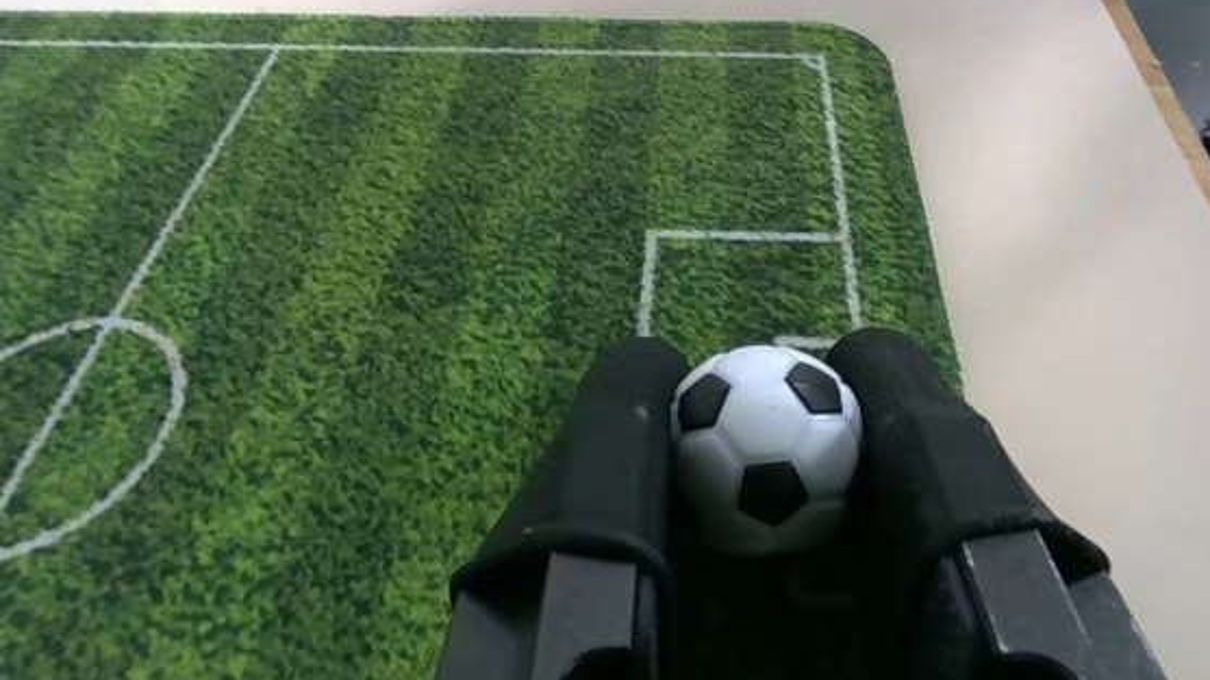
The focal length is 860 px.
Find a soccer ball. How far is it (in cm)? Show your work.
Location: (765, 418)
Edges: (760, 345), (776, 553)
Size in the image = √((776 − 760)² + (553 − 345)²) = 209 px
True size ≈ 2.0 cm
Distance from the camera = focal length × true size ÷ size in the image = 860 × 2.0 ÷ 209 = 8.2 cm
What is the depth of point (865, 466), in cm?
7.9
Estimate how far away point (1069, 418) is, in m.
0.113
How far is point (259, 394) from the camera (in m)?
0.111
